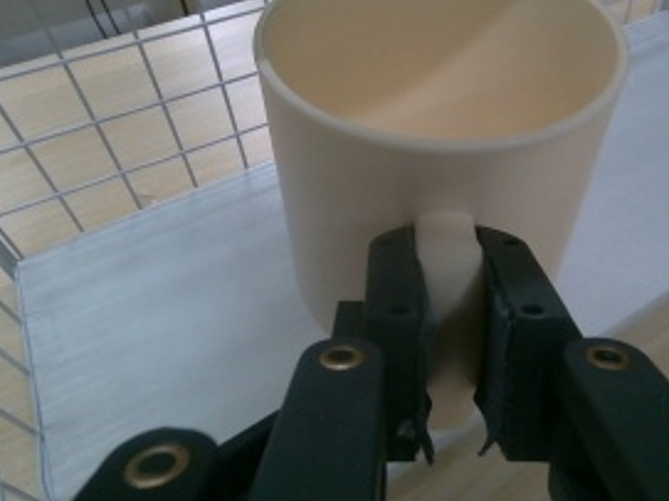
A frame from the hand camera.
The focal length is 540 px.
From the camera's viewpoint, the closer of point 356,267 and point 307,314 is point 356,267.
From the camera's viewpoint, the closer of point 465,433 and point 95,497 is point 95,497.
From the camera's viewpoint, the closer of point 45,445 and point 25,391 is point 45,445.
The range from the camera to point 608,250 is 20.0 centimeters.
